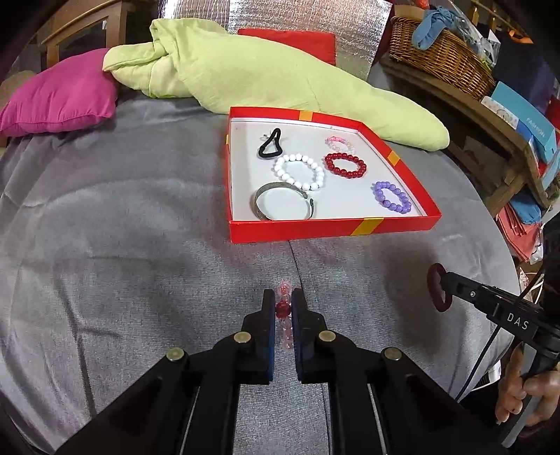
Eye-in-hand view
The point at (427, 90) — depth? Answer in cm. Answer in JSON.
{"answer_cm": 51.9}
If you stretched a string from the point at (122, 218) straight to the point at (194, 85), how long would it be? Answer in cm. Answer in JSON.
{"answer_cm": 27.2}
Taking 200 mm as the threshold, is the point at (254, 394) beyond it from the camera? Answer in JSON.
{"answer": false}
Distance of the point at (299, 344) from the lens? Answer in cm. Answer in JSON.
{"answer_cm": 7.7}
